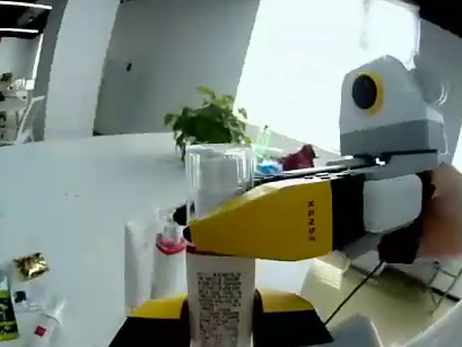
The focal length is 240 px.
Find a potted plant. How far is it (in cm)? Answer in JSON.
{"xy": [209, 124], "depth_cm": 97.1}
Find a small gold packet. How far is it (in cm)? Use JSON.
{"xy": [31, 266], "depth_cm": 32.1}
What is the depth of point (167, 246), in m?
0.30
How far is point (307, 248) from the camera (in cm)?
7.3
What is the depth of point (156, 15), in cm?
273.5
